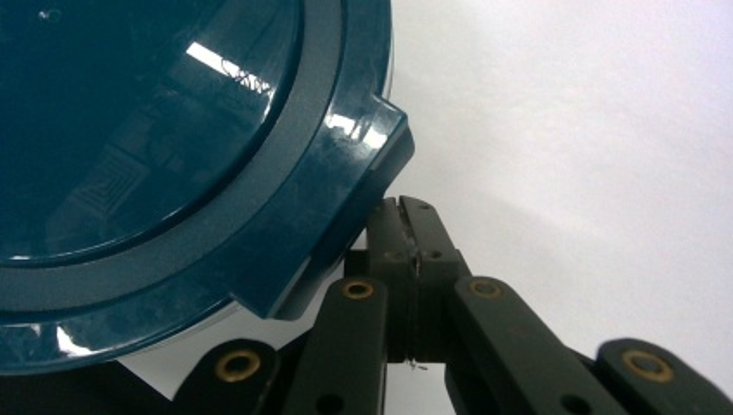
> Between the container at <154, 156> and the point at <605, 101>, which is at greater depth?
The point at <605, 101>, I'd say.
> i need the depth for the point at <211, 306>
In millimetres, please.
That's 75 millimetres.
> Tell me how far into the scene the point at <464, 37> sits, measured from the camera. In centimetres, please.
The depth is 16 centimetres.
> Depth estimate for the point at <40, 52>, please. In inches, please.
3 inches.
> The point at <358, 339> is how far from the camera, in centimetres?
The point at <358, 339> sits about 6 centimetres away.
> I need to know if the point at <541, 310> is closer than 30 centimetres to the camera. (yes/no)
yes
